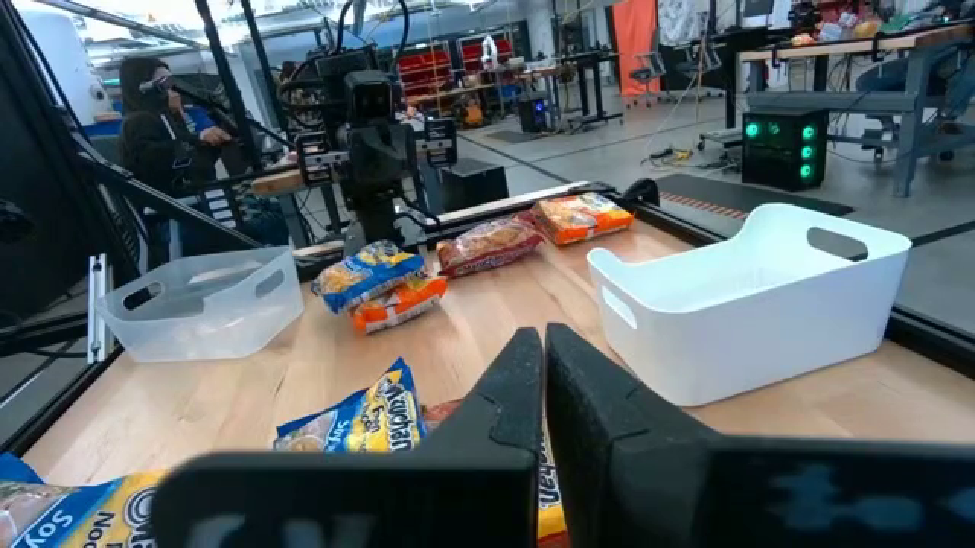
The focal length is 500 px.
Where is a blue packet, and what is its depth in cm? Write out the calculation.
Pixel: (381, 267)
Edges: (323, 297), (404, 253)
Apparent span = sqrt((404 - 323)**2 + (297 - 253)**2) = 92 px
True span ~ 9.9 cm
Depth = focal length * true span / apparent span = 500 * 9.9 / 92 = 53.8 cm
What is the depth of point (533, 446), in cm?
5.9
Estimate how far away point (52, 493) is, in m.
0.298
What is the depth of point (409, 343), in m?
0.501
